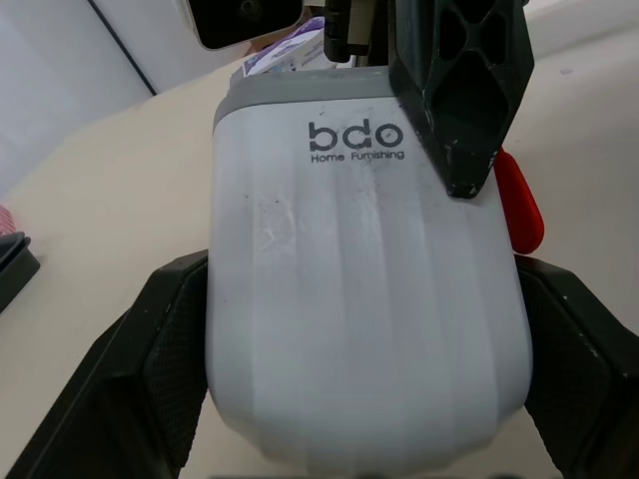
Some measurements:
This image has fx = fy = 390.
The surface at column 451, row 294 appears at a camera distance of 3 inches.
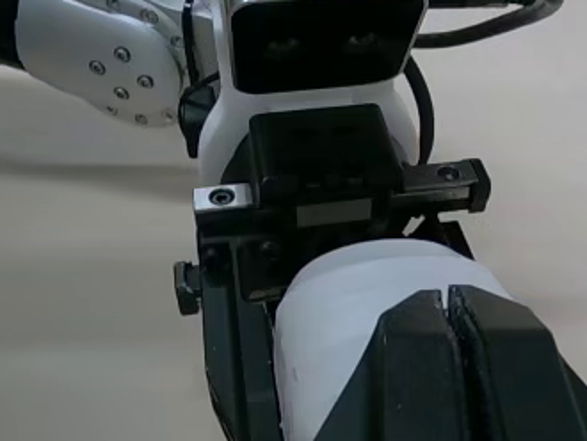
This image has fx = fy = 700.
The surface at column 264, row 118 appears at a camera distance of 7 inches.
